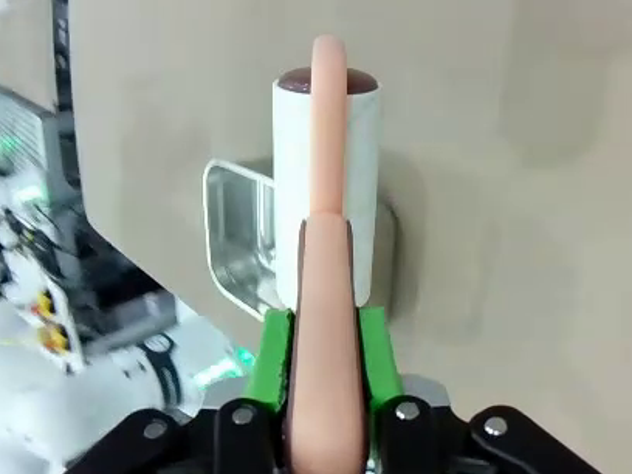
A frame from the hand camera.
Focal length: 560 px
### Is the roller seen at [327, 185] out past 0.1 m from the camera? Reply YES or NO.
YES

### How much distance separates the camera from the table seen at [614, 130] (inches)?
10.6 in.

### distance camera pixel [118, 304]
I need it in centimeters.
Estimated at 216.2 cm.

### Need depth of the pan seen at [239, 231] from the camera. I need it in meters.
The pan seen at [239, 231] sits about 0.517 m away.

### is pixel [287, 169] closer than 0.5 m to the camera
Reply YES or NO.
YES

